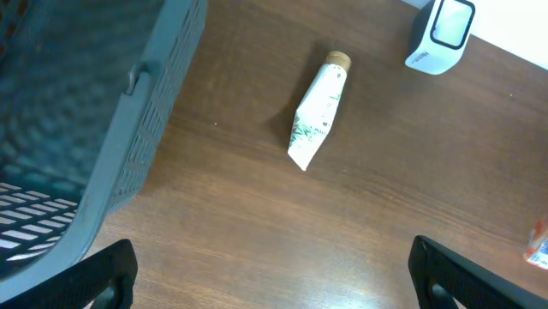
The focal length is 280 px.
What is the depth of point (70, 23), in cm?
44.4
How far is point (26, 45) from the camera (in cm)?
42.6
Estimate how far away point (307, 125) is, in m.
0.478
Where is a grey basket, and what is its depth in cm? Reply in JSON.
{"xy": [86, 111], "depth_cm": 43.2}
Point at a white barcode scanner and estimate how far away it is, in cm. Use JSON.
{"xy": [442, 24], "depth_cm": 51.3}
